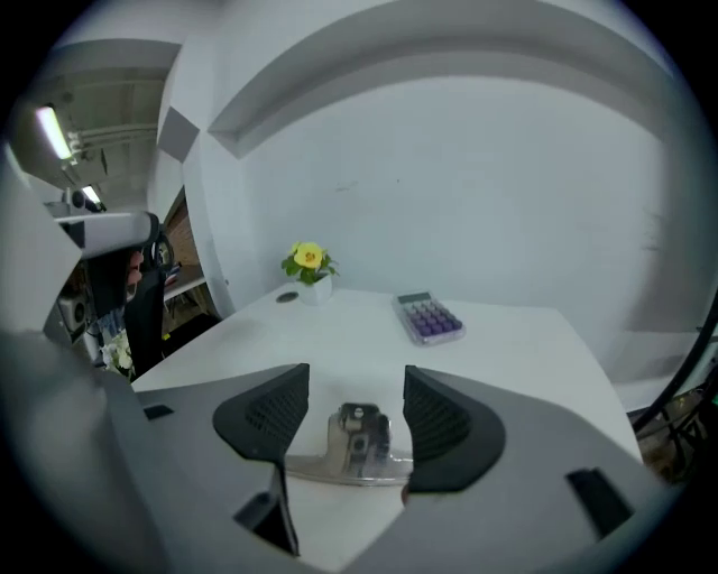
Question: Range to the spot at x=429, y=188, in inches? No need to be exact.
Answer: 16 in

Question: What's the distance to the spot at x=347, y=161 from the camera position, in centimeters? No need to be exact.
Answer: 45 cm

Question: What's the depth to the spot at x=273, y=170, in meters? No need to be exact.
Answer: 0.57 m

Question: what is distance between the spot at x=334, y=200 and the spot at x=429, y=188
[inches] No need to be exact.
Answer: 12 in

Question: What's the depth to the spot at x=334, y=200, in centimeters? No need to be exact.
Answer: 52 cm

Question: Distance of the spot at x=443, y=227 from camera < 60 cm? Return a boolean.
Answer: True

